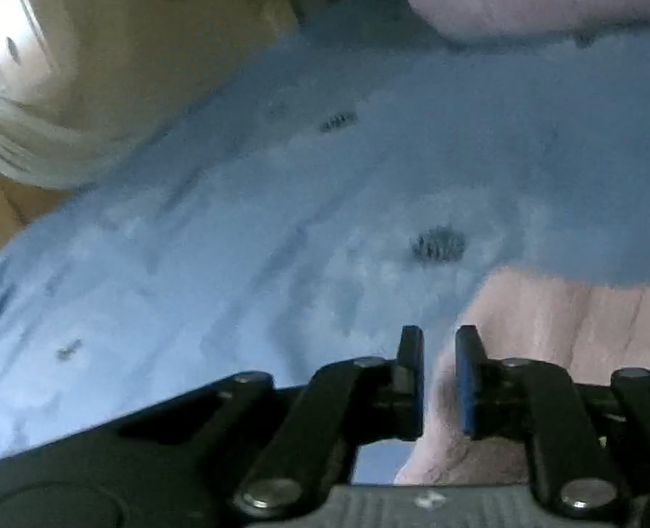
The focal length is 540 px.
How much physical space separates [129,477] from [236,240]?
488 mm

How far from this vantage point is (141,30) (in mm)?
988

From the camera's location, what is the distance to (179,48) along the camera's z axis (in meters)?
1.061

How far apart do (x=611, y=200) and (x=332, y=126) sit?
44.5 cm

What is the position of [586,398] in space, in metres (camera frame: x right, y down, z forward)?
(0.043, 0.024, 0.082)

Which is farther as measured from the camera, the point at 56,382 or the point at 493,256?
the point at 56,382

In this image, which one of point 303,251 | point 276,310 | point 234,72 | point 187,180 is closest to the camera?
point 276,310

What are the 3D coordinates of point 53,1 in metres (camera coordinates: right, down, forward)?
(-0.542, -0.467, 0.842)

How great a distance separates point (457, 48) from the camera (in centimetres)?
78.7

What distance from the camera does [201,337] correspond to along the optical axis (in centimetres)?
43.2

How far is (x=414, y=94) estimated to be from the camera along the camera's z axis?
0.681m

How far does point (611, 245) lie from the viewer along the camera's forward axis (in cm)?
29.5

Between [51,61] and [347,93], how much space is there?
22.55 inches

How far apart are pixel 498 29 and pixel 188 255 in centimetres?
51.0

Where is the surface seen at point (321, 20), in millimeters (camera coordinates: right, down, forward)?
(-27, -616, 1279)

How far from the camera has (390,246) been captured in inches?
16.09

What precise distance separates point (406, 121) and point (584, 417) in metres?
0.579

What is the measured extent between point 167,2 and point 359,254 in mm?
884

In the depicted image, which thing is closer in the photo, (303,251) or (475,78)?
(303,251)

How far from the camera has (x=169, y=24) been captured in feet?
3.388

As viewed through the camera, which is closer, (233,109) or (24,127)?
(24,127)

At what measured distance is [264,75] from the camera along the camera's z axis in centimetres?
110.3

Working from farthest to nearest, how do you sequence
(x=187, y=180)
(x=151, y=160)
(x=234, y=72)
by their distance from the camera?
(x=234, y=72), (x=151, y=160), (x=187, y=180)
